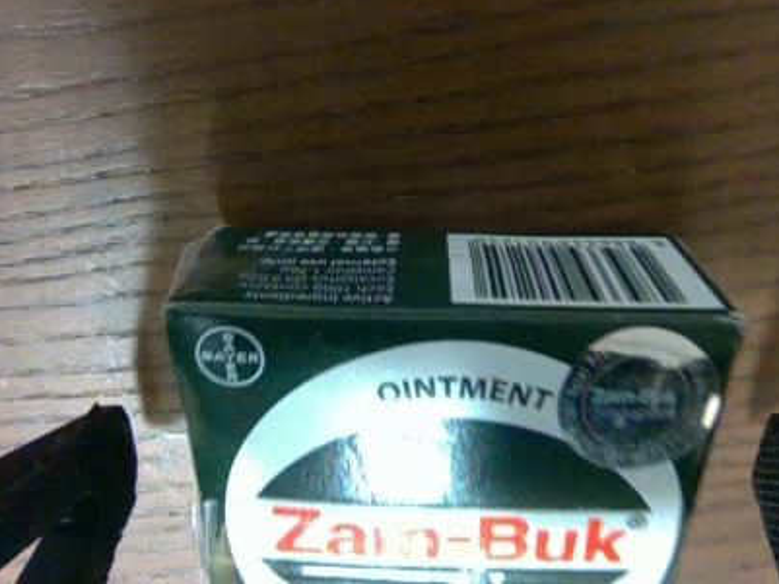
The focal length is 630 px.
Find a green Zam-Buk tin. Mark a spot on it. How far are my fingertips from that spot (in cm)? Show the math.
Where the fingertips would meet: pixel (441, 463), depth ≈ 9.5 cm
Green Zam-Buk tin: pixel (455, 387), depth ≈ 6.9 cm
Ahead = object depth - fingertip depth = 6.9 - 9.5 = -2.6 cm
Right of the fingertips ≈ 0.2 cm
Down from the fingertips ≈ -1.8 cm
Distance = √(ahead² + right² + down²) = √((-2.6)² + 0.2² + (-1.8)²) = 3.2 cm
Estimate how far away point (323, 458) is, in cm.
7.2
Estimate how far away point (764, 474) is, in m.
0.096
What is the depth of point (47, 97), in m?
0.082
